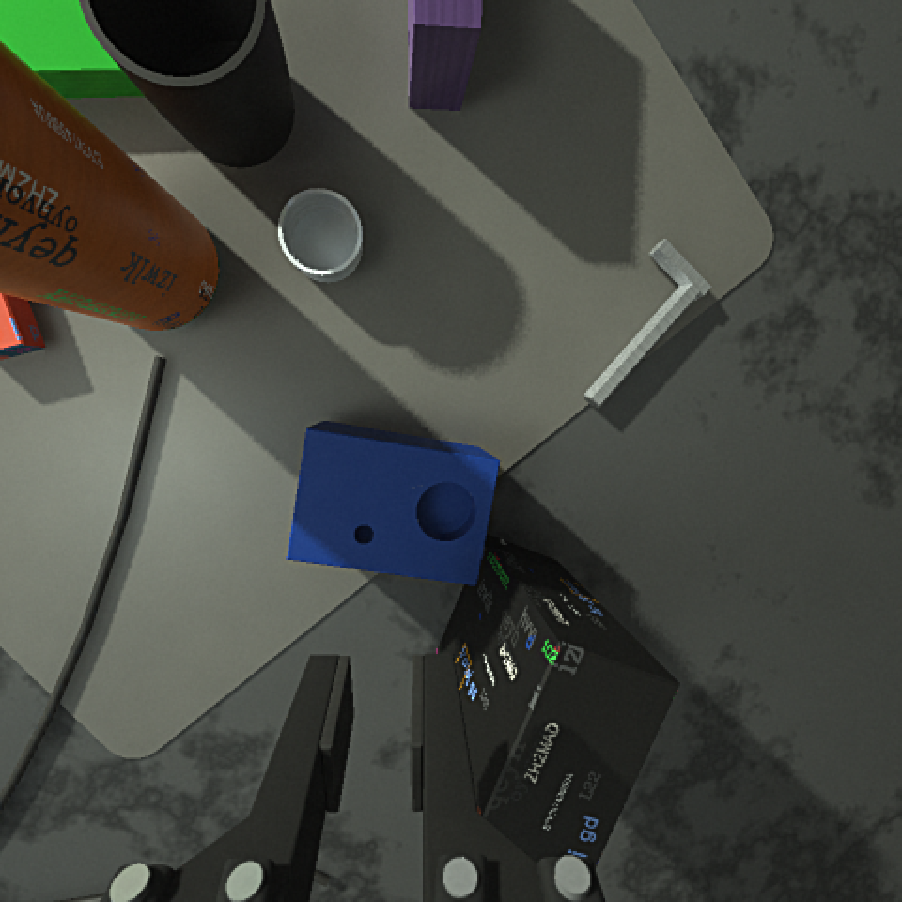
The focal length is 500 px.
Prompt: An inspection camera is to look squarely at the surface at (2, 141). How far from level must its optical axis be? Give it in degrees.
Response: 0

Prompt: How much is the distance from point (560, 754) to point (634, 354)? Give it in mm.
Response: 163

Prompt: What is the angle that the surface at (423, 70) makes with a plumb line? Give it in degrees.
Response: 0

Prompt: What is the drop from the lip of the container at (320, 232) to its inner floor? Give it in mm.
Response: 17

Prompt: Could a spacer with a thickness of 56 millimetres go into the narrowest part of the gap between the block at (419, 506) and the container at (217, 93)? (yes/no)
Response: yes

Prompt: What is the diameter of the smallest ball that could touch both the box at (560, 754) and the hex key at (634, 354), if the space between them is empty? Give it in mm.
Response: 73

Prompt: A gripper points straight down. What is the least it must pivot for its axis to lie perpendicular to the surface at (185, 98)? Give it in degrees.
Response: 89

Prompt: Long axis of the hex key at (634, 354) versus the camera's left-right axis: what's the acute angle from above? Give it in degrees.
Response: 48

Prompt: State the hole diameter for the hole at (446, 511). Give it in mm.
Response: 22

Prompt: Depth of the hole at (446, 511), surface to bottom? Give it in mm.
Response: 11

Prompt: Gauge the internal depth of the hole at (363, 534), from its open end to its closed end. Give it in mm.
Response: 8

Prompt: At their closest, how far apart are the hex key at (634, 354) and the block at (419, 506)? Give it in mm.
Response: 53

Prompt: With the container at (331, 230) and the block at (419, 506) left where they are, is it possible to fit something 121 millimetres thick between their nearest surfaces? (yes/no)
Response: no

